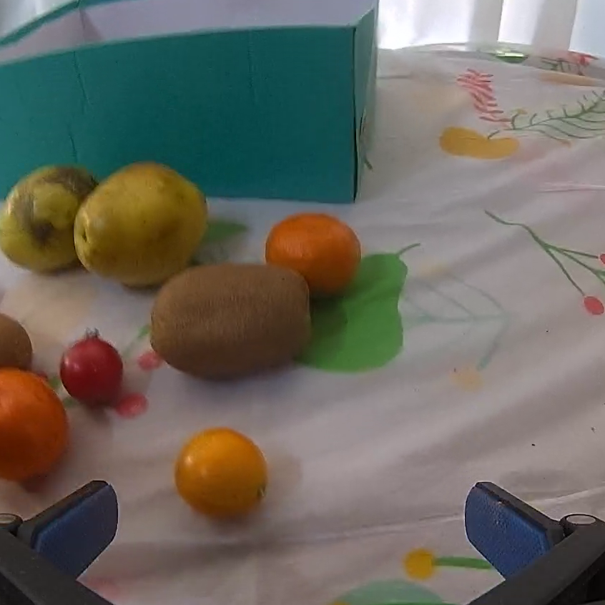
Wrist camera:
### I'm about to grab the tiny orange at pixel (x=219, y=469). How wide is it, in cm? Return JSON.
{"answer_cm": 3.2}

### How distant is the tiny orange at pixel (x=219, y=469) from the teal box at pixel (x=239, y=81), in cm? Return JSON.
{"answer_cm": 20.2}

